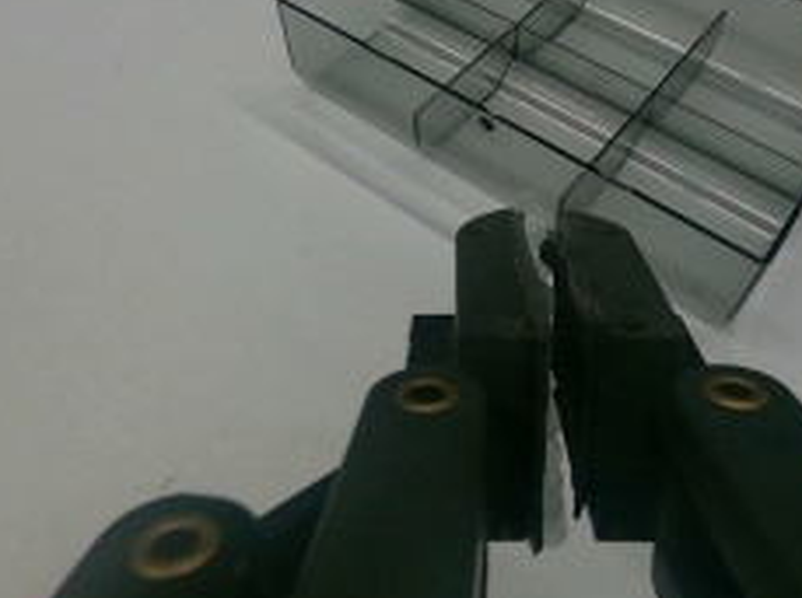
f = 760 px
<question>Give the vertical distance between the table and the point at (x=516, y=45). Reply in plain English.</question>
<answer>Its height is 17 millimetres.</answer>
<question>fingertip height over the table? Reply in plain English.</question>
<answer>The tips are 115 millimetres up.</answer>
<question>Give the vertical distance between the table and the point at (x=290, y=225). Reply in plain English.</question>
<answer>Its height is 0 millimetres.</answer>
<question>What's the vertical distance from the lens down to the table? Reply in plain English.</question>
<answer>The camera is at 209 millimetres.</answer>
